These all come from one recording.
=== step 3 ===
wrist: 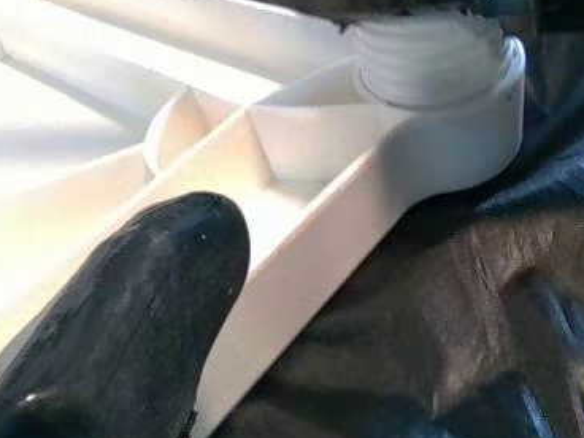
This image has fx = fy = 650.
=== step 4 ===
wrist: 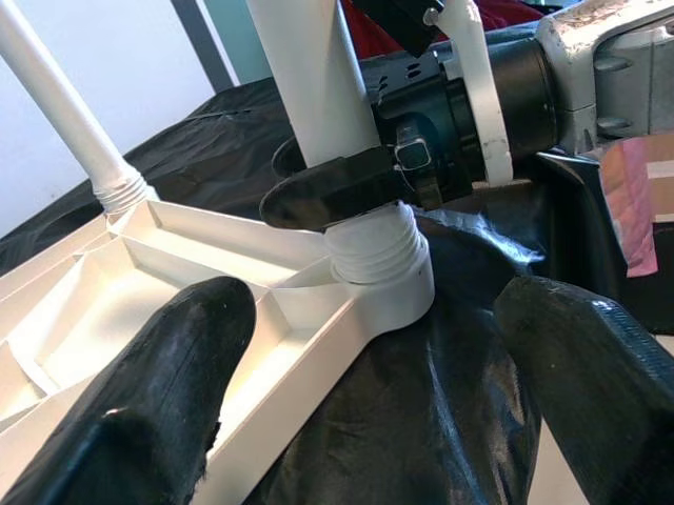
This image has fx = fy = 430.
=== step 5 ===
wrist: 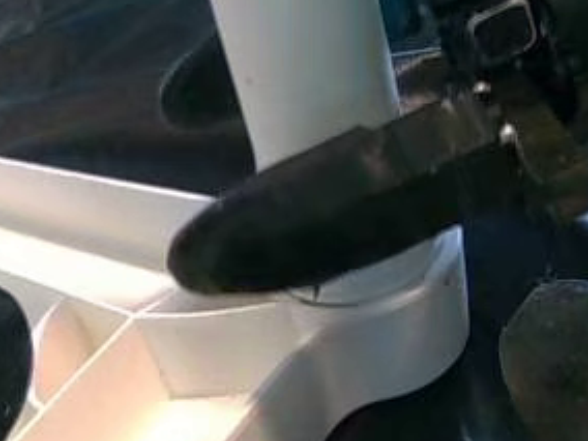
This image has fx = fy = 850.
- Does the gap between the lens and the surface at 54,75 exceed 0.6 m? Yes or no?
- no
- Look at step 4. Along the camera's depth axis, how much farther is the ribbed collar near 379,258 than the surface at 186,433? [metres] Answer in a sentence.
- The ribbed collar near 379,258 is 0.138 m farther back.
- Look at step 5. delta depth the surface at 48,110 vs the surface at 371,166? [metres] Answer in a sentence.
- The surface at 48,110 is 0.265 m farther back.
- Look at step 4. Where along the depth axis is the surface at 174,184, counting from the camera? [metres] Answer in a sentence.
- It's roughly 0.517 m from the lens.
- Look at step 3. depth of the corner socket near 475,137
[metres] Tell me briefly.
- About 0.188 m from the camera.
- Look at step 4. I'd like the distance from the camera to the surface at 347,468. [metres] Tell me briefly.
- About 0.173 m.
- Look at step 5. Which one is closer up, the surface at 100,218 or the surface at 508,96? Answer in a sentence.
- The surface at 508,96 is nearer.
